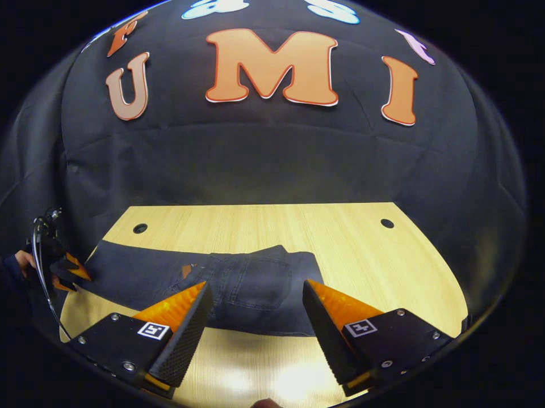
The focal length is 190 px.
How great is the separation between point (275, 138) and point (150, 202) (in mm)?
565

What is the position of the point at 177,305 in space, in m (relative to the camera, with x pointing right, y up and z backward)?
(-0.063, -0.079, -0.094)

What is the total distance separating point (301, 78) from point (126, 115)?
1.888 feet

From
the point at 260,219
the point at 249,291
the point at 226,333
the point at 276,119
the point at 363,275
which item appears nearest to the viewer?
the point at 226,333

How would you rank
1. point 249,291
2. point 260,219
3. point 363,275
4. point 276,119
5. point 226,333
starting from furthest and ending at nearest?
point 260,219, point 276,119, point 363,275, point 249,291, point 226,333

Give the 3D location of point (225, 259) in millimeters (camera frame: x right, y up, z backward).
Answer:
(-111, -150, -405)

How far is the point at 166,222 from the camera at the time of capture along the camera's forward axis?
0.536 meters

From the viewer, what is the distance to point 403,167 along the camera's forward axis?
1.882 ft

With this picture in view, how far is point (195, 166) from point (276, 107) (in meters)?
0.333

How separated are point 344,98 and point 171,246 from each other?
688 millimetres

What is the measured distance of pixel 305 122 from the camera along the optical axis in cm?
47.1

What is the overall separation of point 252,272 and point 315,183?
402 millimetres

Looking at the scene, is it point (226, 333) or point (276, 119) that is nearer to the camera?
point (226, 333)

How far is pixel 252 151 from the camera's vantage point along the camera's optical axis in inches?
20.88

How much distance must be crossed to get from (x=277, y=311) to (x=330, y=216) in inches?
16.46

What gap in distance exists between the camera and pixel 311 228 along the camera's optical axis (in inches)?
21.82

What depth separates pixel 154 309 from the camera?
8.2 cm

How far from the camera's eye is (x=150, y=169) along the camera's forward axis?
543 mm

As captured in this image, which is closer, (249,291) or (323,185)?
(249,291)

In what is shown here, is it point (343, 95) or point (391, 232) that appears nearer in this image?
point (343, 95)

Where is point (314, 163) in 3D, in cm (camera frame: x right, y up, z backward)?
(13.6, 14.8, -56.5)

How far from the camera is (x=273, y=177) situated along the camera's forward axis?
1.956 ft

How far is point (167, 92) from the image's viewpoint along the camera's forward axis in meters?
0.374
